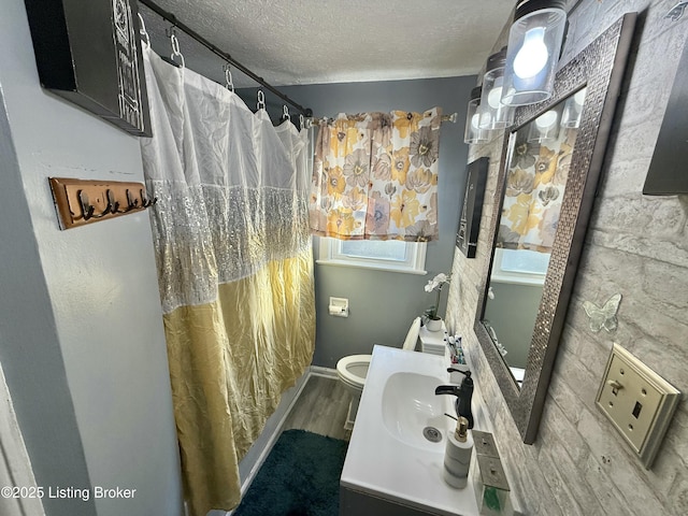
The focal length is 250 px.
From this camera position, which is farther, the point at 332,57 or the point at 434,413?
the point at 332,57

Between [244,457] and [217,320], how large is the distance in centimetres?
84

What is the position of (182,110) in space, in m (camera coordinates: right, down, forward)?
(-0.56, -0.51, 0.88)

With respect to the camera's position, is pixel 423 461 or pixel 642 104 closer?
pixel 642 104

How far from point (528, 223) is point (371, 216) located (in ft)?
3.71

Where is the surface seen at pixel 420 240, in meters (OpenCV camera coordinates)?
(0.53, -0.12, 1.76)

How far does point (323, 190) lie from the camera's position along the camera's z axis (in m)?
1.88

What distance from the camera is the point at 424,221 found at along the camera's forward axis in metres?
1.75

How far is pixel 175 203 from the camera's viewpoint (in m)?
0.87

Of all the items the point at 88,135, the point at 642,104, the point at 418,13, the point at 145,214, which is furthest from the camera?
the point at 418,13

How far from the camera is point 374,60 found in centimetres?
148

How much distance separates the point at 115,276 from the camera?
598mm

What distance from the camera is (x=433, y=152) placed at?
1.65 meters

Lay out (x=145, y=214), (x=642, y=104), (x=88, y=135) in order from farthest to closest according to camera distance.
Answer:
(x=145, y=214), (x=88, y=135), (x=642, y=104)

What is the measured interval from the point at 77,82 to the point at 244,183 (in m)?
0.81

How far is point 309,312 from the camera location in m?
2.01

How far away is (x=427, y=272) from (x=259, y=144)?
4.58ft

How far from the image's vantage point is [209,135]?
101 cm

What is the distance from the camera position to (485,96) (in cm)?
92

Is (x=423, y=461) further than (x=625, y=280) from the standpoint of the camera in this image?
Yes

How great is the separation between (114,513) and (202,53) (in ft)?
6.50

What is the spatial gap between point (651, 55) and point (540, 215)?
14.1 inches

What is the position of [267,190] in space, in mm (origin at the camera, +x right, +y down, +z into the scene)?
(-444, -388, 1463)
